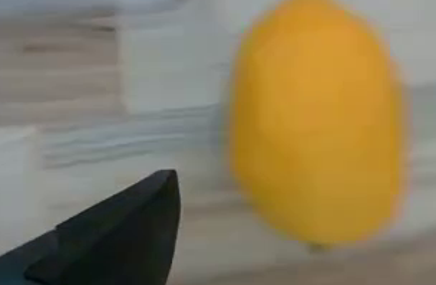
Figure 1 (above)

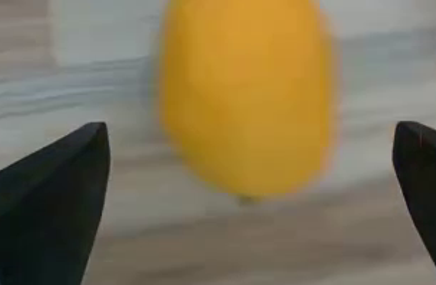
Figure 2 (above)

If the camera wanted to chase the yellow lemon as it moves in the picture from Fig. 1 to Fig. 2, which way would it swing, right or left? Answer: left
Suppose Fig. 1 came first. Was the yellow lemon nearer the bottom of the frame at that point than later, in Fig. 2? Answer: yes
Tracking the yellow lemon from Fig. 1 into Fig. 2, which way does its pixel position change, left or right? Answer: left
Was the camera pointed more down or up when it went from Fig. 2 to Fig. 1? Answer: up
